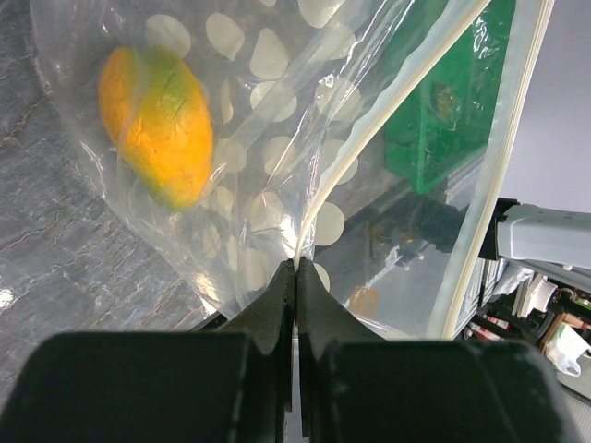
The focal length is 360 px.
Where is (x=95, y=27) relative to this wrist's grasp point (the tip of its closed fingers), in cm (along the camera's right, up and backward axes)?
(-12.8, 14.3, -7.7)

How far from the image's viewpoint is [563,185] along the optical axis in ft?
2.23

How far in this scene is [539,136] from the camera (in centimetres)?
66.4

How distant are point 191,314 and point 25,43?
0.25 m

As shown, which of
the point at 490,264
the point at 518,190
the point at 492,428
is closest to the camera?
the point at 492,428

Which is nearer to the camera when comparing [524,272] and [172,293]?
[172,293]

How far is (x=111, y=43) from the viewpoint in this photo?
0.23m

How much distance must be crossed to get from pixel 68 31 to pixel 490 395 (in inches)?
10.96

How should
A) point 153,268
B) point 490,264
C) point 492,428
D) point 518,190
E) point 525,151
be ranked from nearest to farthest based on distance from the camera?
1. point 492,428
2. point 153,268
3. point 525,151
4. point 518,190
5. point 490,264

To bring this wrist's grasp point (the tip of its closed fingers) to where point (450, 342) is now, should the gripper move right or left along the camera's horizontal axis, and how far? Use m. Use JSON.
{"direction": "right", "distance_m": 0.016}

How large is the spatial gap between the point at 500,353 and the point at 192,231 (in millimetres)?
277

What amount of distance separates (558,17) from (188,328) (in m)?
0.69

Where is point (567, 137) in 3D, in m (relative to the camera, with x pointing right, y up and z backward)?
(0.471, 0.151, -0.633)

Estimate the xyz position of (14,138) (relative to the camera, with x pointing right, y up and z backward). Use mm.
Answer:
(-175, 52, -219)

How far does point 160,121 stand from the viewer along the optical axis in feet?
0.70

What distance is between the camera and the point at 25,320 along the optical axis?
0.26m

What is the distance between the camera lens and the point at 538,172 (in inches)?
27.58

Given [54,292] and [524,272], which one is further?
[524,272]

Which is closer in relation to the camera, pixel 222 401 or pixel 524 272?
pixel 222 401

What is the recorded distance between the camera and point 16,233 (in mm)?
236

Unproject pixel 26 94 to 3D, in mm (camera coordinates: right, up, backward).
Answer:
(-165, 77, -215)

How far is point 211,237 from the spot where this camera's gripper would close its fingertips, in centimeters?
16.7

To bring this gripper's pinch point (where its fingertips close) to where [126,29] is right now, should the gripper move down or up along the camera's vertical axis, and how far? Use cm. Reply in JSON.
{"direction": "up", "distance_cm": 14.2}

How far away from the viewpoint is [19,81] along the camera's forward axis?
0.694ft

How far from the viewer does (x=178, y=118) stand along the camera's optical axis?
218 millimetres

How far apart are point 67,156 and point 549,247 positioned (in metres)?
0.48
